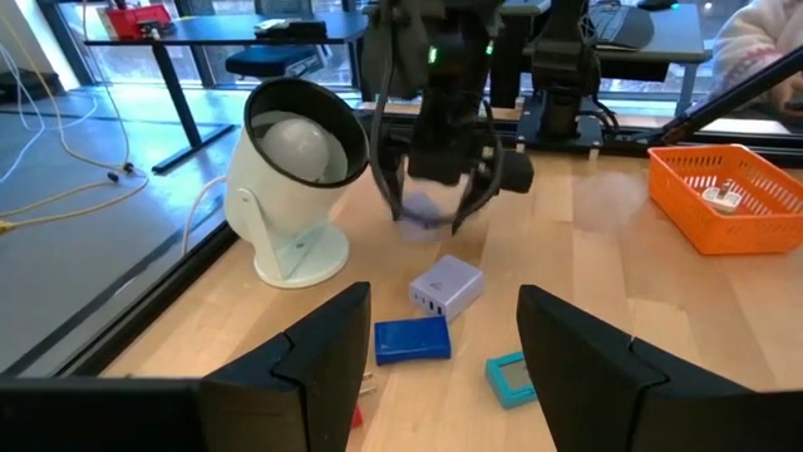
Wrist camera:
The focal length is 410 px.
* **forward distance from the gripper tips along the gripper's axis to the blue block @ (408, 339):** 18.7 cm.
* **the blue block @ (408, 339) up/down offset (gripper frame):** Down: 14.3 cm.
